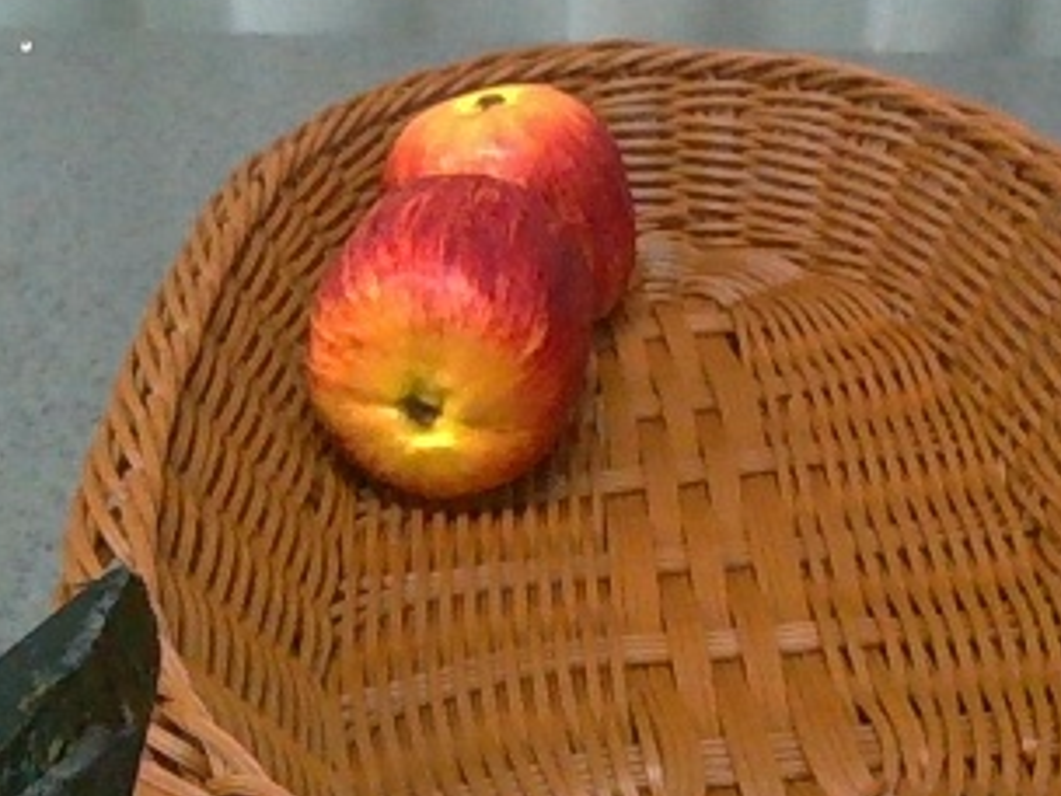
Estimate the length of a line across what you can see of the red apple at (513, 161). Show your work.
Actual size: about 6.3 cm
Opposite edges: (432, 109), (632, 236)
Size in the image = sqrt((632 - 432)^2 + (236 - 109)^2) = 237 px
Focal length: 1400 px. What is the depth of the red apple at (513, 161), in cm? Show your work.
Depth = focal length * actual size / size in the image = 1400 * 6.3 / 237 = 37.2 cm
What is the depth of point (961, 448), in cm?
35.4
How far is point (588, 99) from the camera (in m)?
0.44
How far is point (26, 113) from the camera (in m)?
0.57
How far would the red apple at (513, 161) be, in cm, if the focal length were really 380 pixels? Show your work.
Depth = focal length * actual size / size in the image = 380 * 6.3 / 237 = 10.1 cm
